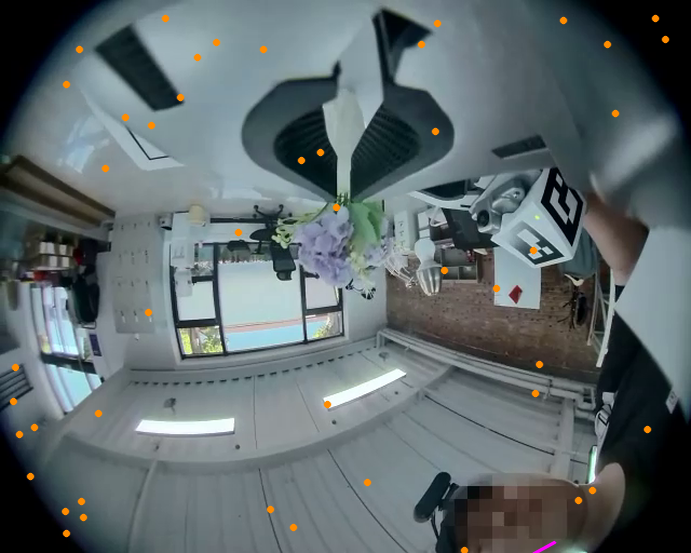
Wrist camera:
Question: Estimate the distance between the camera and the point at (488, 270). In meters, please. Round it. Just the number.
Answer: 2.0

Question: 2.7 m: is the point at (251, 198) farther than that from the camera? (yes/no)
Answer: No

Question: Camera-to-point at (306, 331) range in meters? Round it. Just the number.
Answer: 3.4

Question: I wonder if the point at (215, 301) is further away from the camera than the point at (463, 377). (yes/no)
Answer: Yes

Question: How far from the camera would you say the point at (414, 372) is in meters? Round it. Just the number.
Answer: 2.5

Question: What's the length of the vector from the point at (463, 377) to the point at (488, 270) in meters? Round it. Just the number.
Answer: 1.8

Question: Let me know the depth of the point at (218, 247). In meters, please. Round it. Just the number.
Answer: 2.6

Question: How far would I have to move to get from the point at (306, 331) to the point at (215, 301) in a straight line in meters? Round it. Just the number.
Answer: 1.9

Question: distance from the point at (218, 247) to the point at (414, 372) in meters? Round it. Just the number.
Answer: 4.2

